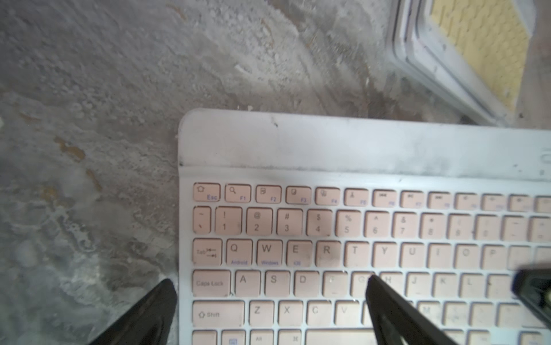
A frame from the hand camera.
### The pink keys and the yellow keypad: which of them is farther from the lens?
The yellow keypad.

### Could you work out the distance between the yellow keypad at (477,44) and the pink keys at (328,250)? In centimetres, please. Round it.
About 23 centimeters.

